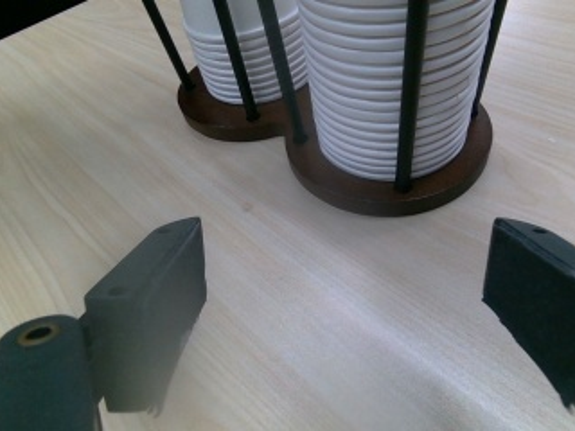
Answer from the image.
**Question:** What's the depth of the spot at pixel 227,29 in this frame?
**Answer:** 191 mm

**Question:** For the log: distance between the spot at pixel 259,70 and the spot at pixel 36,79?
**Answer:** 230 mm

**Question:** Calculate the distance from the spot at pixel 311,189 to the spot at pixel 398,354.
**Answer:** 88 mm

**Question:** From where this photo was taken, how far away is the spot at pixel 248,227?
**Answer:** 192 mm

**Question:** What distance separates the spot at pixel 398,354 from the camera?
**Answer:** 140 mm

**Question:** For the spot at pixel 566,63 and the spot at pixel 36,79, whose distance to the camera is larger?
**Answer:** The spot at pixel 36,79

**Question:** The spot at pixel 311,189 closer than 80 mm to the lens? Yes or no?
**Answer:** No

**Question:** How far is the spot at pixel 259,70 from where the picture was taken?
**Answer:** 220 mm

